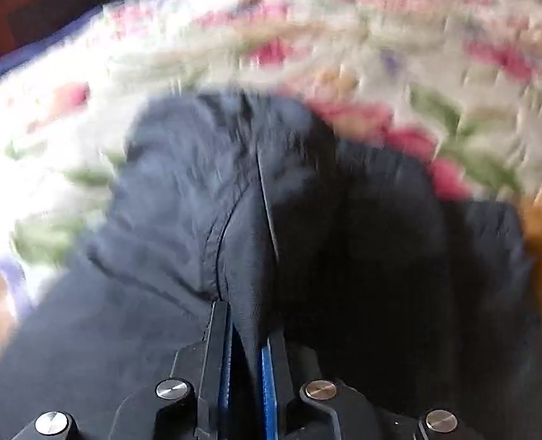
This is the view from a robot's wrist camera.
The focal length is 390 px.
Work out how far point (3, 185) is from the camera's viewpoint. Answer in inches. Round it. Around 17 inches.
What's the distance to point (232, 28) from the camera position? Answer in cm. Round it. Around 71 centimetres.
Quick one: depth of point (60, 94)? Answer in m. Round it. Around 0.58 metres.
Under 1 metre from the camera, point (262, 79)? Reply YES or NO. YES.
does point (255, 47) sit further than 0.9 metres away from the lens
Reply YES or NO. NO.
